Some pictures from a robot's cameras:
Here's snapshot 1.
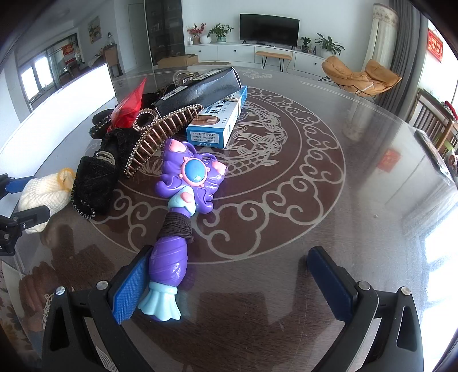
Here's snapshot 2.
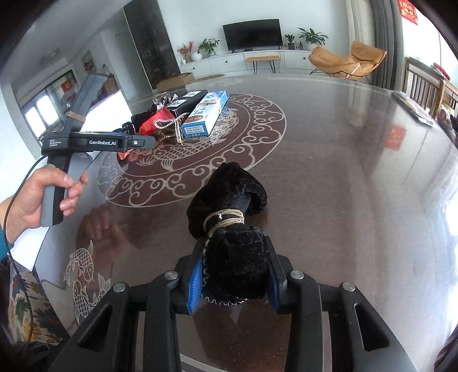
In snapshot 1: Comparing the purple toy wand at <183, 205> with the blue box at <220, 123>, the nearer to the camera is the purple toy wand.
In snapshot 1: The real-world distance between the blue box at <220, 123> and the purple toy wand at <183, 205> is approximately 10.0 centimetres.
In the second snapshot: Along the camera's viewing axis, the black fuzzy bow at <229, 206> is 12.2 centimetres out.
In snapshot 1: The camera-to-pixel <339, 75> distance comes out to 112.9 centimetres.
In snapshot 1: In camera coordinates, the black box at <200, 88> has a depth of 16.6 centimetres.
